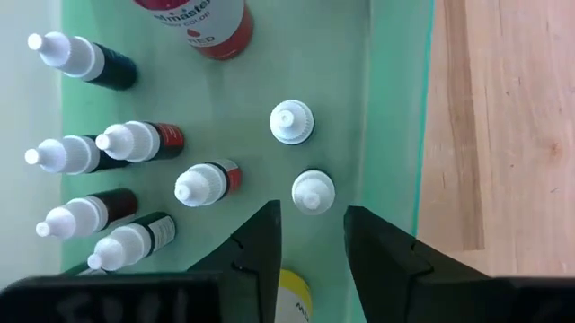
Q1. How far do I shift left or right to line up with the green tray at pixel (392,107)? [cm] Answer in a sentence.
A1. To line the gripper up with the green tray at pixel (392,107), it needs to move 4.1 centimetres right.

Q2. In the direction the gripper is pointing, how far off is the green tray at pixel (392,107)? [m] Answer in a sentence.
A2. Projected onto the approach axis, the distance from the fingertips to the green tray at pixel (392,107) comes to 0.050 metres.

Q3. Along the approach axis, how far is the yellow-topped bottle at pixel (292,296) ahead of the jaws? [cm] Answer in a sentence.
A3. The axial distance from the jaws to the yellow-topped bottle at pixel (292,296) is 0.6 centimetres.

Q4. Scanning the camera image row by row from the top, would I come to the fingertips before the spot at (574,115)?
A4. No.

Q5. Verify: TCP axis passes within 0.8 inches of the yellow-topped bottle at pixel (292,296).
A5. No.

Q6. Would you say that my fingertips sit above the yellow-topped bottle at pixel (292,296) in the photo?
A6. Yes.

